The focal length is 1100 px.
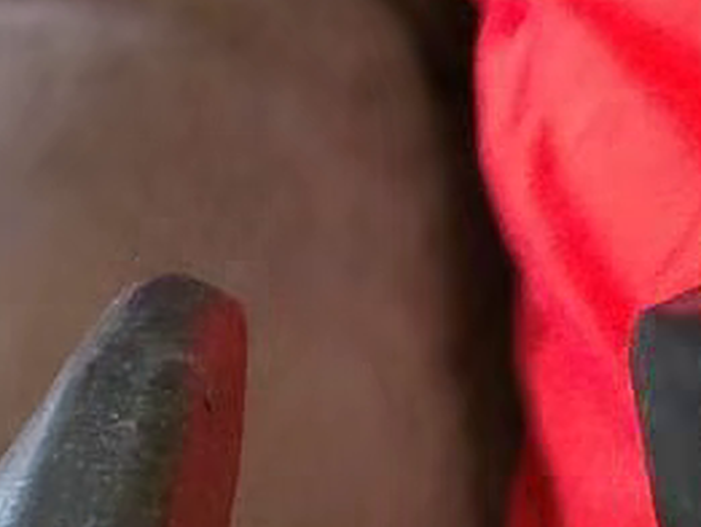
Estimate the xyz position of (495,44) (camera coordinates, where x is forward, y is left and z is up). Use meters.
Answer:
(0.381, -0.051, 0.077)

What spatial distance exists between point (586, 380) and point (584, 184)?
0.200 ft

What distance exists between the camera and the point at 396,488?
298 millimetres

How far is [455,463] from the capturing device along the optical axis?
32.7cm

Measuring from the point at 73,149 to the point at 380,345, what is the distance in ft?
0.349

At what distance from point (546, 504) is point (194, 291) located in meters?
0.216

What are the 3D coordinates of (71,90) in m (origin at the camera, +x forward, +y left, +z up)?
(0.331, 0.085, 0.053)

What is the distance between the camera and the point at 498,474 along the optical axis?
13.15 inches

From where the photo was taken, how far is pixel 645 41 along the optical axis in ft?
1.084

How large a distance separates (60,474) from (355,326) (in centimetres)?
26.0

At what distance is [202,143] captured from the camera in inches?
13.17

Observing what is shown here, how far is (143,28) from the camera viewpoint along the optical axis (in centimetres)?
36.4

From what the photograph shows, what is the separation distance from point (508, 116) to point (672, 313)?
0.853 feet

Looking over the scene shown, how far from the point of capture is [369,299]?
339 millimetres

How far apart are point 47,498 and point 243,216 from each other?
0.847ft

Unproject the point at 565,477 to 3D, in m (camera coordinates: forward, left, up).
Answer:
(0.276, -0.054, -0.054)

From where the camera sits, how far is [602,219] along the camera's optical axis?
301mm

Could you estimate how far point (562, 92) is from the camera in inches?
13.20
